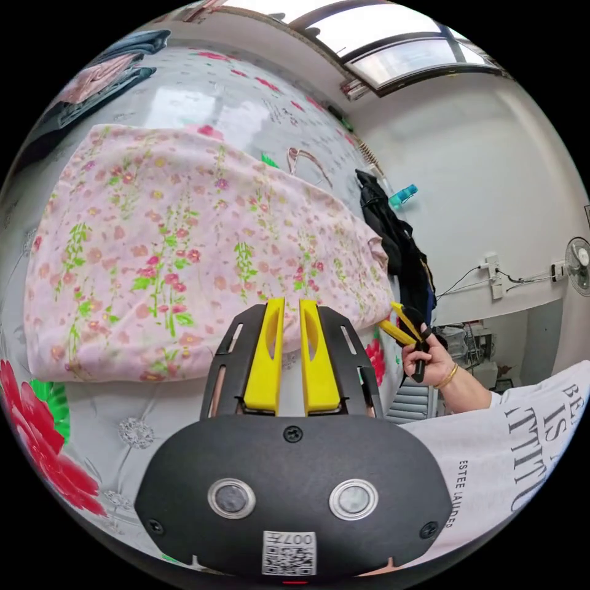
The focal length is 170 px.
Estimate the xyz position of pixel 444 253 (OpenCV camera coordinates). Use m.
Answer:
(1.044, -0.331, 0.929)

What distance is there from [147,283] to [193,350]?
0.075 meters

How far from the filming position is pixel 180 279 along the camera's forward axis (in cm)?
14.6

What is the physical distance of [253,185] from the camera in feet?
0.731

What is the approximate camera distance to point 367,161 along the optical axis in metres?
0.921

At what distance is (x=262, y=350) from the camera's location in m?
0.082

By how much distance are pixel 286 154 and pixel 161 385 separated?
0.484 m

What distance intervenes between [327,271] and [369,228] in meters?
0.268

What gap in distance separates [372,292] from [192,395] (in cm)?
37.9

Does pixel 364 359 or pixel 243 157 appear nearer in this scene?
pixel 364 359

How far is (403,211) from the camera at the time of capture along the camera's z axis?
1052 millimetres

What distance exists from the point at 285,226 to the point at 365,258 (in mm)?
241

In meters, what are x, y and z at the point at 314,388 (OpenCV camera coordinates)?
(0.007, 0.037, 0.067)

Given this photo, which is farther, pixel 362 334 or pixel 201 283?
pixel 362 334

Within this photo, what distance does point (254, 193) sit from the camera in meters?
0.223

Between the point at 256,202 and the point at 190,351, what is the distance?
0.212m

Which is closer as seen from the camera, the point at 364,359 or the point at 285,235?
the point at 364,359

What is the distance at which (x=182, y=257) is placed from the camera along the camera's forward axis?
0.151 m

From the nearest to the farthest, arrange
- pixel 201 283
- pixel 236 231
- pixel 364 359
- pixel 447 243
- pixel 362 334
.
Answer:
pixel 364 359
pixel 201 283
pixel 236 231
pixel 362 334
pixel 447 243

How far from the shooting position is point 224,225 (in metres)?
0.188

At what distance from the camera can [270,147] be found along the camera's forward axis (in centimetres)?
29.7

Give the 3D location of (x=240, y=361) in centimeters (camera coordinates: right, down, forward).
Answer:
(-2.6, 2.8, 7.6)

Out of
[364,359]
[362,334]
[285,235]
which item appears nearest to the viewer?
[364,359]
